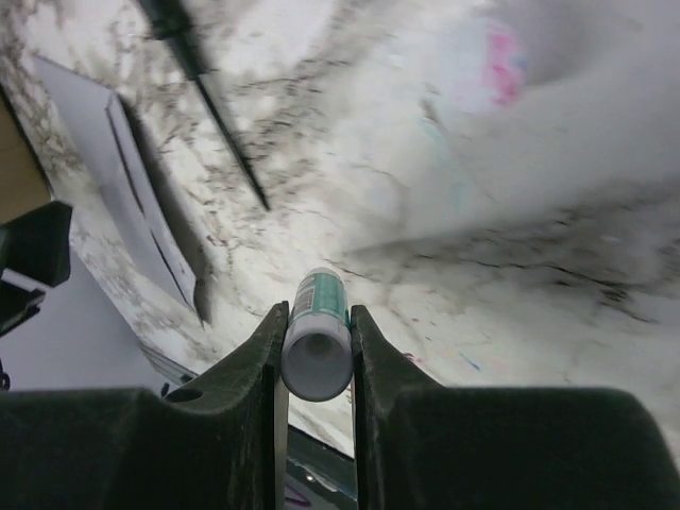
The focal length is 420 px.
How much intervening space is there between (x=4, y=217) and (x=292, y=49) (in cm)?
49.9

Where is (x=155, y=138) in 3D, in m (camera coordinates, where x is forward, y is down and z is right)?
(0.246, -0.071, -0.111)

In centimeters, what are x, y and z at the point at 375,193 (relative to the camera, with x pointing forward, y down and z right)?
(15.4, -2.4, 1.2)

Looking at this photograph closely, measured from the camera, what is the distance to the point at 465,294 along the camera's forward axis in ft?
0.501

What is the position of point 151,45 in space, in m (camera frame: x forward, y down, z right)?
(0.193, -0.100, -0.090)

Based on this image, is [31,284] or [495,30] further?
[31,284]

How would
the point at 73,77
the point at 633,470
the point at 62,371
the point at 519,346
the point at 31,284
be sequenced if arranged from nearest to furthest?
1. the point at 633,470
2. the point at 519,346
3. the point at 73,77
4. the point at 31,284
5. the point at 62,371

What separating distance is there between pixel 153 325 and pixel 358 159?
0.519 metres

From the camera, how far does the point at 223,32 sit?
157 mm

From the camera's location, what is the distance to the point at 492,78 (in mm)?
104

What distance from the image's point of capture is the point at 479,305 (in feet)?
0.497

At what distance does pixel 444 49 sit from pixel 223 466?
0.106 m

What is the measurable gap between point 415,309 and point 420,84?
9.3cm

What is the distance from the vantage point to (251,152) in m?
0.190

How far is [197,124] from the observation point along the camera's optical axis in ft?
0.678

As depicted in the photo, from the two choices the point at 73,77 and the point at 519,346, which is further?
the point at 73,77

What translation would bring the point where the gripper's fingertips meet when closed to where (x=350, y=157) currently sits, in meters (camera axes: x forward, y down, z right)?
(0.002, -0.056, 0.008)

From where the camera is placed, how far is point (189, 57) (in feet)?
0.549

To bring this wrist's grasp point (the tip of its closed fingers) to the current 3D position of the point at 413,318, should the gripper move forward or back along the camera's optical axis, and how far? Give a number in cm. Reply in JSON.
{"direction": "forward", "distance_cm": 3.2}

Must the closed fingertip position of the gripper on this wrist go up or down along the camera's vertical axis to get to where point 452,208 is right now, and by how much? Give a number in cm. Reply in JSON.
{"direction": "up", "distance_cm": 3.5}

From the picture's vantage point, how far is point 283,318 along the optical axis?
0.127m

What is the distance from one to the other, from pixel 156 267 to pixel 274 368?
0.333 metres

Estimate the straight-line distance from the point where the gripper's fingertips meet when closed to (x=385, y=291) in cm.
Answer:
4.3

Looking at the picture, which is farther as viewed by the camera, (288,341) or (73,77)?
(73,77)

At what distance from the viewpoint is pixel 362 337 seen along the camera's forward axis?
0.109m

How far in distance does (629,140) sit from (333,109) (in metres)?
0.089

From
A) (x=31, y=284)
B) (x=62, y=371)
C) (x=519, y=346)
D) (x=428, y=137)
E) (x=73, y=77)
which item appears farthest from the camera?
(x=62, y=371)
